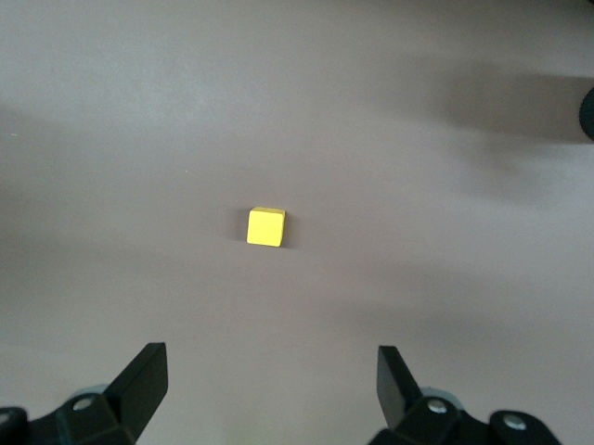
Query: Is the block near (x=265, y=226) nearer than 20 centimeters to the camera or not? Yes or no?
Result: no
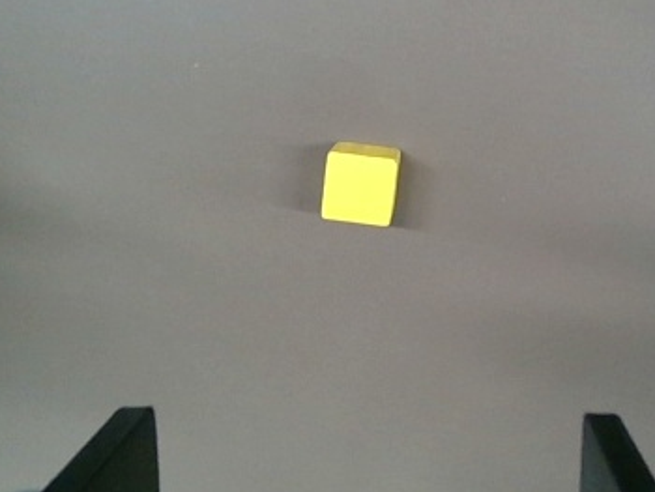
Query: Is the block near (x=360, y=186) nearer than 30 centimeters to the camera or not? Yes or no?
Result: no
